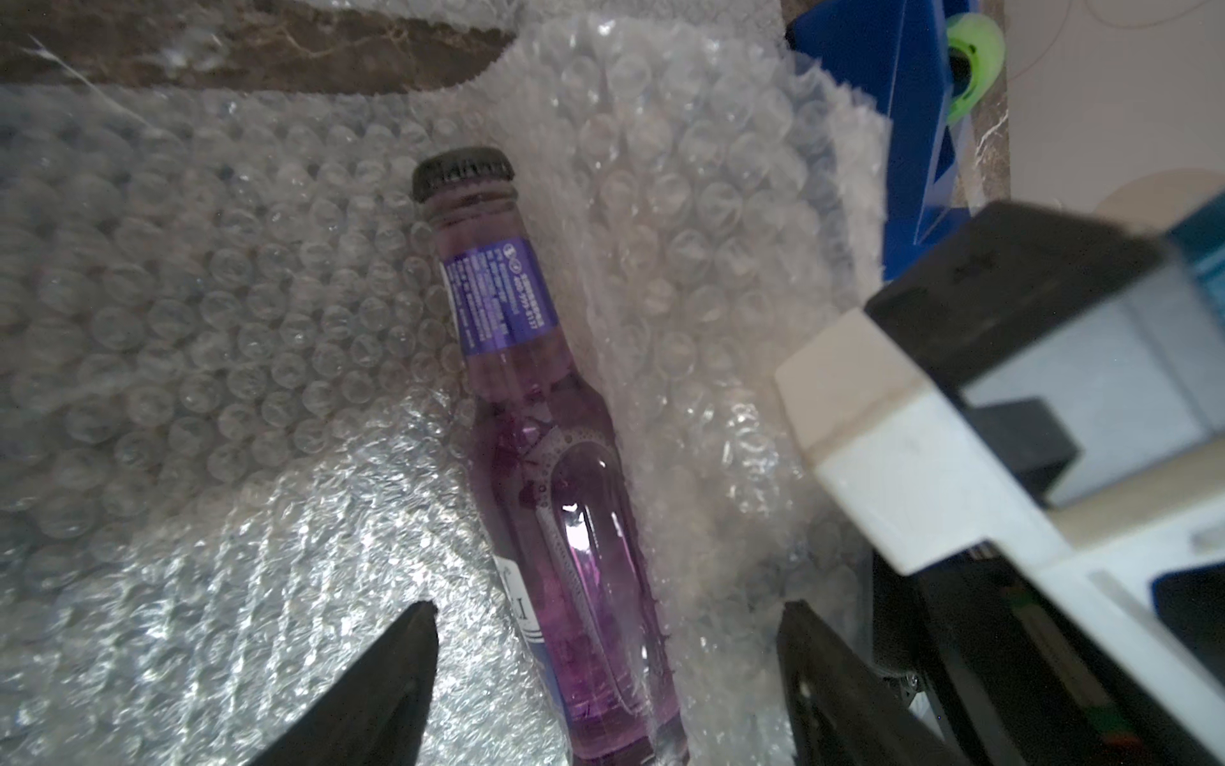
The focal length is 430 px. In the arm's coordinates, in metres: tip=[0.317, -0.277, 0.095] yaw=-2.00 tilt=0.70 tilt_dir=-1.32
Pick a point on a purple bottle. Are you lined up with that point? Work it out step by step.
Purple bottle: pixel (550, 431)
Going straight down, the gripper lands at: (558, 579)
Offset right in the picture ≈ -0.001 m
Offset up in the picture ≈ 0.037 m
Picture right, in the arm's axes = (cos(yaw), sin(yaw)) = (cos(-2.00), sin(-2.00)) = (-0.416, -0.909)
Picture up, in the arm's axes = (-sin(yaw), cos(yaw)) = (0.909, -0.416)
Move = offset right * picture right + offset up * picture up = -0.001 * (-0.416, -0.909) + 0.037 * (0.909, -0.416) = (0.034, -0.014) m
Target = tip + move = (0.317, -0.277) + (0.034, -0.014) = (0.351, -0.291) m
Distance to move = sqrt(0.034^2 + (-0.014)^2) = 0.037 m
Lined up (within 0.02 m)? 0.037 >= 0.02, so no
